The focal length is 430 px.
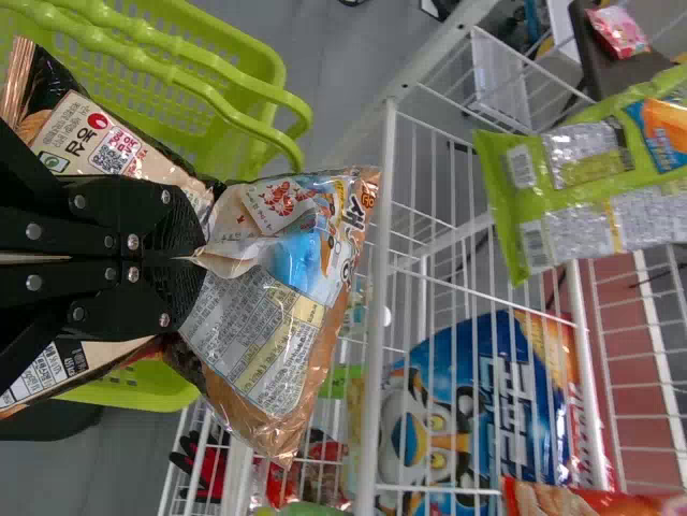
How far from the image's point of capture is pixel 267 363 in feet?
0.543

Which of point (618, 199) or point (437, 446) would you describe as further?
point (437, 446)

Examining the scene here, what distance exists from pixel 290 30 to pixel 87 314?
179.4 centimetres

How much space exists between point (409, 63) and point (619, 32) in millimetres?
1179

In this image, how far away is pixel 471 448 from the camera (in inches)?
16.95

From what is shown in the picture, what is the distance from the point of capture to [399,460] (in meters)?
0.464

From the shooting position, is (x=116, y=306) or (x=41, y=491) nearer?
(x=116, y=306)

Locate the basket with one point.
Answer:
(246,66)

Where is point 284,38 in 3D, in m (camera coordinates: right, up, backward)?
(-0.246, 0.846, -1.634)

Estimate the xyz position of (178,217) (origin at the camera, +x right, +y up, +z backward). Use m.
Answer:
(-0.064, 0.014, -0.159)

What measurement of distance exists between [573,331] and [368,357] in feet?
0.831

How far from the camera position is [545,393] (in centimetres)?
41.9

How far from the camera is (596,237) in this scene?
14.80 inches

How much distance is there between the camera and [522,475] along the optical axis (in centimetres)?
39.8

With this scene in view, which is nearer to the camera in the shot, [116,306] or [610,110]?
[116,306]

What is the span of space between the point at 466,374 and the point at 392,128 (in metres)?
0.271

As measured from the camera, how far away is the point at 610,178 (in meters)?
0.369

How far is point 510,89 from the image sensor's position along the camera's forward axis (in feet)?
6.890

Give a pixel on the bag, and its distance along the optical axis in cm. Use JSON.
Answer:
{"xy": [267, 333], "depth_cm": 16.6}
